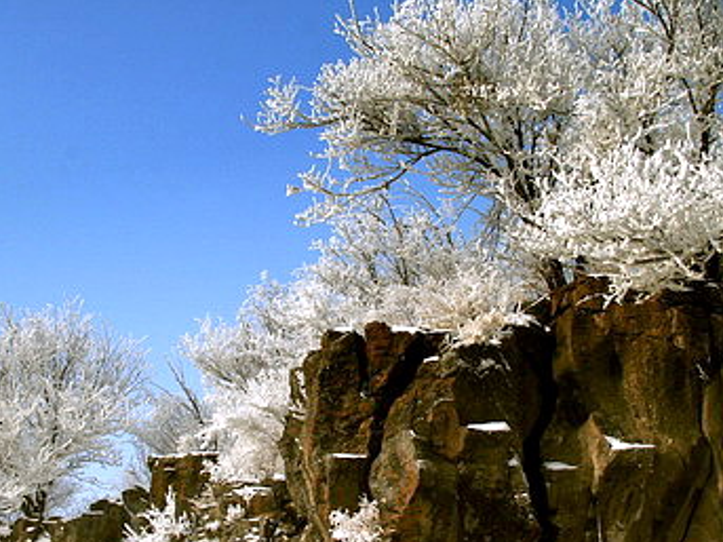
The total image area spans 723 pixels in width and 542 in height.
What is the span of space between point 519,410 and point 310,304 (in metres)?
6.71

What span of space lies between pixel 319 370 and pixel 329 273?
7.52 meters

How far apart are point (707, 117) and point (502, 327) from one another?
15.6 feet

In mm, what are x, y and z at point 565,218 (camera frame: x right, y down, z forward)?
(2286, -584, 10469)

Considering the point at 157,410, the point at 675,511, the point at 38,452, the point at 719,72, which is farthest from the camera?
the point at 157,410

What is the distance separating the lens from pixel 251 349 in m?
22.2

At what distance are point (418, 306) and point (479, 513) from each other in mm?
3003

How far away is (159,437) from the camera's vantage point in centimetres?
2668

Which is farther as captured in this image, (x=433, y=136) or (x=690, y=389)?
(x=433, y=136)

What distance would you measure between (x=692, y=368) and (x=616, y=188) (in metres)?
2.06

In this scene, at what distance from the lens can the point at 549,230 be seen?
10929 mm

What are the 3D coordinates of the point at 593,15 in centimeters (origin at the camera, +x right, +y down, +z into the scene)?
(395, -436, 1612)

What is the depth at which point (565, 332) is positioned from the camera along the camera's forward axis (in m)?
10.5

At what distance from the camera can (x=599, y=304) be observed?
1046cm

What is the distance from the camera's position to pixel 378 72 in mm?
13773

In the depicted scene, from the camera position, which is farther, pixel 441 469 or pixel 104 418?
pixel 104 418

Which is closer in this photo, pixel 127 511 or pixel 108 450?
pixel 127 511

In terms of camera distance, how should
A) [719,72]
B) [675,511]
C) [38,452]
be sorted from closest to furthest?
[675,511]
[719,72]
[38,452]

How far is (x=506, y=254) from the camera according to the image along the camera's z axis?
1377 cm

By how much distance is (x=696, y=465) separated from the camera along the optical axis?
958cm

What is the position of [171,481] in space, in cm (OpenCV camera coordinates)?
(-300, 333, 1422)

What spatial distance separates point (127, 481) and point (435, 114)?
50.8 feet

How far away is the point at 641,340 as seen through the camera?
995cm
